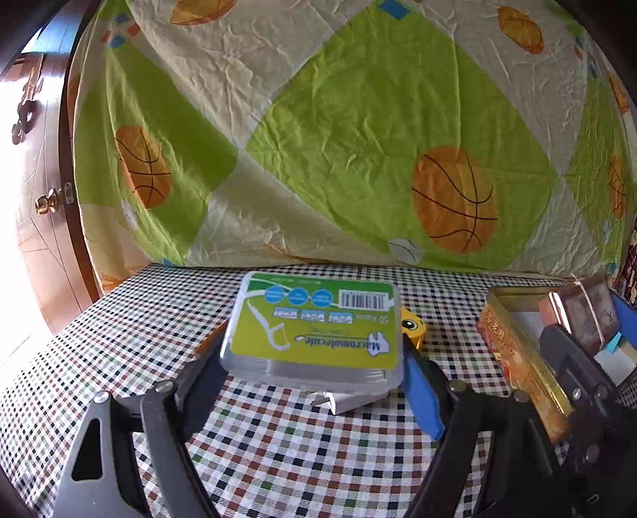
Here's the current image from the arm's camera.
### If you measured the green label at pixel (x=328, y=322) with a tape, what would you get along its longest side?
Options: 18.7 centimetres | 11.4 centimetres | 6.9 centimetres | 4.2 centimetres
6.9 centimetres

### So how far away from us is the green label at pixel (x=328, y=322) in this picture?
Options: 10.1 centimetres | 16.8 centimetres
10.1 centimetres

